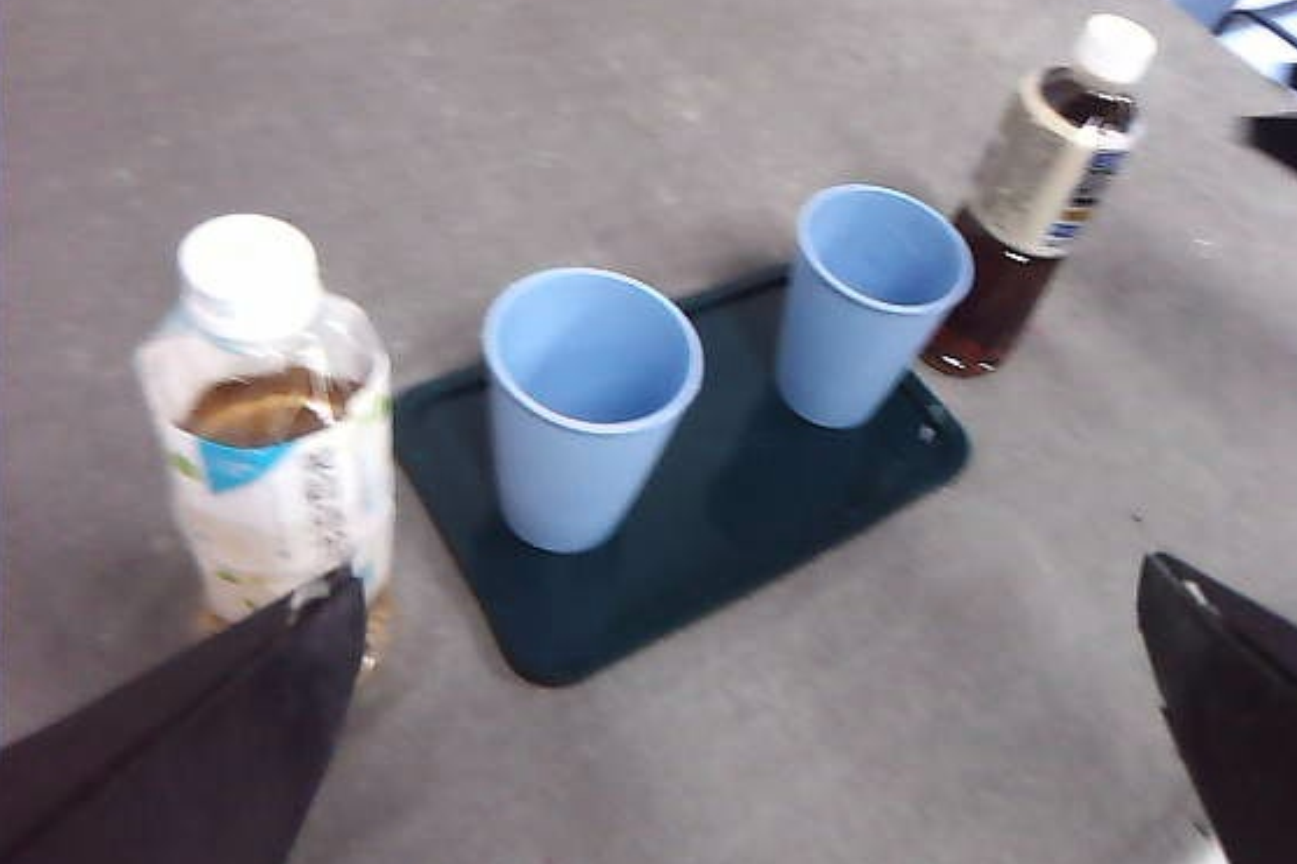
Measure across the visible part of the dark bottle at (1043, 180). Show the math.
Real size ≈ 21.3 cm
Endpoints: (947, 373), (1124, 19)
Apparent size = √((1124 - 947)² + (373 - 19)²) = 396 px
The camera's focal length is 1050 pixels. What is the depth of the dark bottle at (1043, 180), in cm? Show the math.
Depth = focal length × real size / apparent size = 1050 × 21.3 / 396 = 56.5 cm
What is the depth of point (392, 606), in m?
0.440
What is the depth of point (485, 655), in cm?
43.7
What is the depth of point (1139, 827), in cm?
45.7
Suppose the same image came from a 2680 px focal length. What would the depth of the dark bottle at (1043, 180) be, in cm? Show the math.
Depth = focal length × real size / apparent size = 2680 × 21.3 / 396 = 144.2 cm
